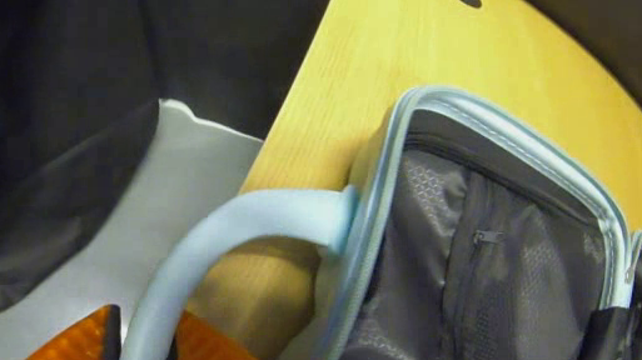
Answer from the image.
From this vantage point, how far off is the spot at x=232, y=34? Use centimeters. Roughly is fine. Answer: Approx. 69 cm
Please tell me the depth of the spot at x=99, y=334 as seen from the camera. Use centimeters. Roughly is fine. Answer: Approx. 10 cm
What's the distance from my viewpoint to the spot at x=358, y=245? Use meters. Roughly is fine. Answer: Approx. 0.15 m
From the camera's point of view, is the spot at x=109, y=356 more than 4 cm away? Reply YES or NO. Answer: YES
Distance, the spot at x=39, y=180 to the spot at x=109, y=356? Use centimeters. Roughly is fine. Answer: Approx. 67 cm
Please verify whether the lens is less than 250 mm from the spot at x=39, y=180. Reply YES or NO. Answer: NO
